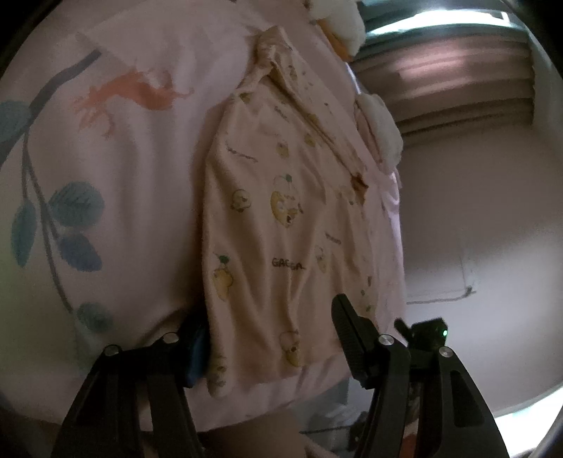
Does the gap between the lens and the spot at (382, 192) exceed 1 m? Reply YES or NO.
NO.
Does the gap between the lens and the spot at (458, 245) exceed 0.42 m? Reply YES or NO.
YES.
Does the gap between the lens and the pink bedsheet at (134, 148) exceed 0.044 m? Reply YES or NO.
YES.
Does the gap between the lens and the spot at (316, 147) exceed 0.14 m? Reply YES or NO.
YES.
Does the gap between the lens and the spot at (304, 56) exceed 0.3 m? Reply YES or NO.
YES.
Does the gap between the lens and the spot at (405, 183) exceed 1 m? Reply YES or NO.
YES.
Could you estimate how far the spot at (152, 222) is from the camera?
0.081 m.
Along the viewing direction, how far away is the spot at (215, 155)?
0.111 m.
